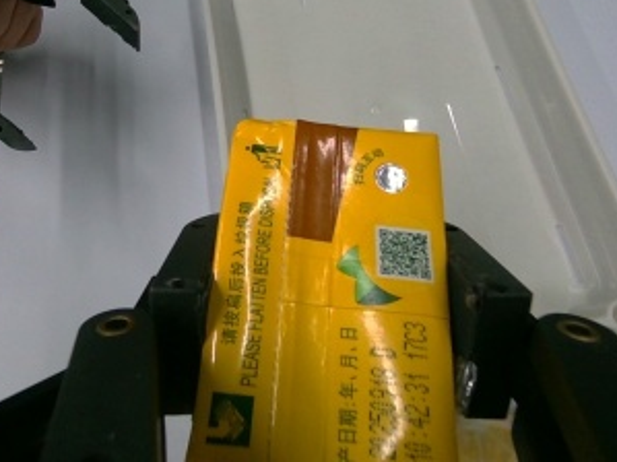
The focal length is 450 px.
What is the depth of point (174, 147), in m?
0.312
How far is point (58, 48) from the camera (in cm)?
35.3
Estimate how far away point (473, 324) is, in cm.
7.0
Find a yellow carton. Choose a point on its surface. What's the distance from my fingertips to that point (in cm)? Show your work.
Where the fingertips would meet: at (309, 240), depth: about 11.2 cm
Yellow carton: at (327, 384), depth: about 7.0 cm
Ahead = object depth - fingertip depth = 7.0 - 11.2 = -4.2 cm
Right of the fingertips: about 0.0 cm
Down from the fingertips: about 2.0 cm
Total distance = sqrt(ahead^2 + right^2 + down^2) = sqrt((-4.2)^2 + 0.0^2 + 2.0^2) = 4.7 cm
